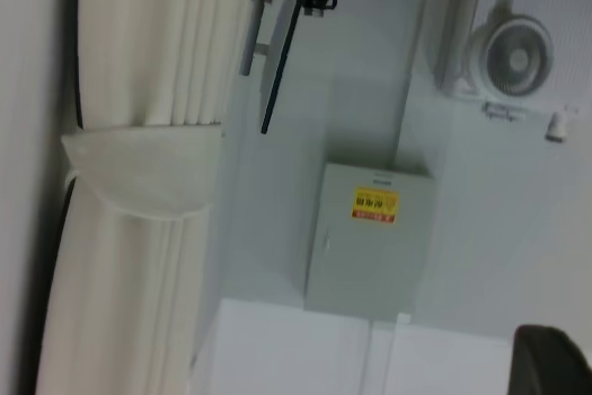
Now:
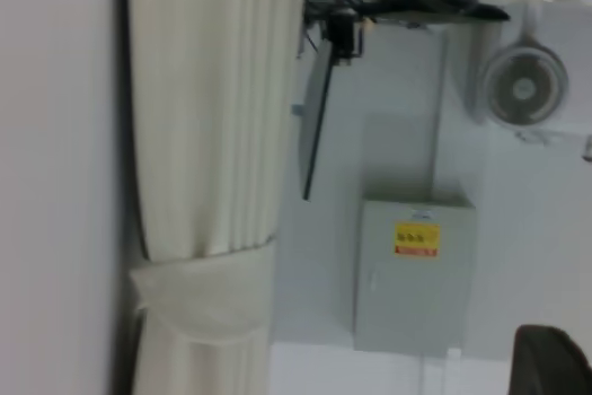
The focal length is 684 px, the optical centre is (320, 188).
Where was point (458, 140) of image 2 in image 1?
[425, 109]
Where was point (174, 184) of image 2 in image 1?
[115, 41]
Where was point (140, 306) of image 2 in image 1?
[70, 176]
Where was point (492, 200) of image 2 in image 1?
[452, 172]
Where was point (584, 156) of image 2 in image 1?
[547, 135]
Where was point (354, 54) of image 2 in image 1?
[328, 6]
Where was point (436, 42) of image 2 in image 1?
[413, 7]
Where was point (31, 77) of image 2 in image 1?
out of view
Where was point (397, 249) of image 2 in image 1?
[355, 213]
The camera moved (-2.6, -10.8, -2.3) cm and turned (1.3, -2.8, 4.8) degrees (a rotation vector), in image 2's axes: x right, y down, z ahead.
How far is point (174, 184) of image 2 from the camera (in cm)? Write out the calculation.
In image 1: (115, 41)
Lens distortion: small
Corrected for the turn = (115, 41) rotated by (-1.3, 2.8, -4.8) degrees = (141, 75)
Shift in y = 75 - 184 = -109 px
Pixels from centre = 75 - 188 = -113 px
Depth = (focal length * move down - pixels from centre * move ahead) / shift = (684 * (-10.8) - (-113) * (-2.3)) / (-109) = (-7387.2 - 259.9) / (-109) = -7647.1 / (-109) = 70.2 cm
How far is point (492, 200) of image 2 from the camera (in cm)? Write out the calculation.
In image 1: (452, 172)
Lens distortion: small
Corrected for the turn = (452, 172) rotated by (-1.3, 2.8, -4.8) degrees = (486, 175)
Shift in y = 175 - 200 = -25 px
Pixels from centre = 175 - 188 = -13 px
Depth = (focal length * move down - pixels from centre * move ahead) / shift = (684 * (-10.8) - (-13) * (-2.3)) / (-25) = (-7387.2 - 29.9) / (-25) = -7417.1 / (-25) = 296.7 cm
